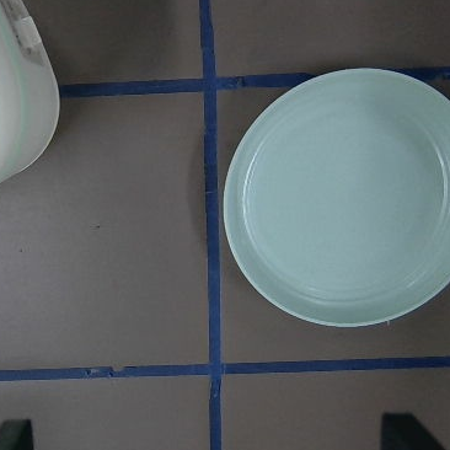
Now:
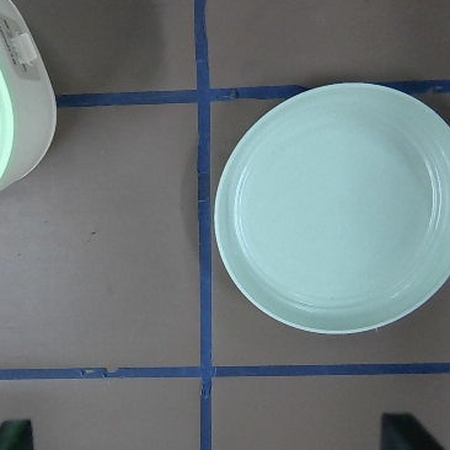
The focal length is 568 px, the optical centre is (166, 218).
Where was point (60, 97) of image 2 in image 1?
[62, 87]
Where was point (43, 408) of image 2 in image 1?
[46, 410]
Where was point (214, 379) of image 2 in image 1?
[224, 376]
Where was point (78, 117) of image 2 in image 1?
[80, 107]
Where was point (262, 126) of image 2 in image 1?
[270, 113]
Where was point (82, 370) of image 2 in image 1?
[87, 370]
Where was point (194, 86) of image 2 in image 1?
[200, 75]
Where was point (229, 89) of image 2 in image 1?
[235, 77]
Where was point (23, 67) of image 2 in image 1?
[28, 50]
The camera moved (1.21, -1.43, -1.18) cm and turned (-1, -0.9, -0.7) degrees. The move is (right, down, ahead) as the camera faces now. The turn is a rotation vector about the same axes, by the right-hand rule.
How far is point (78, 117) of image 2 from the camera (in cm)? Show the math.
Match in image 1: (80, 107)
Lens distortion: small
Corrected for the turn = (80, 107) rotated by (1, 0.9, 0.7) degrees = (90, 96)
Parallax in y = 96 - 117 = -21 px
Pixels from centre = 96 - 218 = -122 px
Depth = (focal length * move down - pixels from centre * move ahead) / parallax = (568 * (-1.43) - (-122) * (-1.18)) / (-21) = (-812.24 - 143.96) / (-21) = -956.2 / (-21) = 45.5 cm
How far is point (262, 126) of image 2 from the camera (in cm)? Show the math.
Match in image 1: (270, 113)
Lens distortion: small
Corrected for the turn = (270, 113) rotated by (1, 0.9, 0.7) degrees = (281, 104)
Parallax in y = 104 - 126 = -22 px
Pixels from centre = 104 - 218 = -114 px
Depth = (focal length * move down - pixels from centre * move ahead) / parallax = (568 * (-1.43) - (-114) * (-1.18)) / (-22) = (-812.24 - 134.52) / (-22) = -946.76 / (-22) = 43.0 cm
